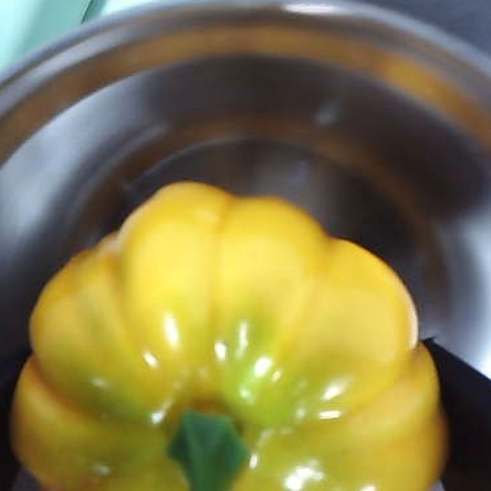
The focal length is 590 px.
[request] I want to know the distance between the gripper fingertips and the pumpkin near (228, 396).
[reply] About 0.032 metres.
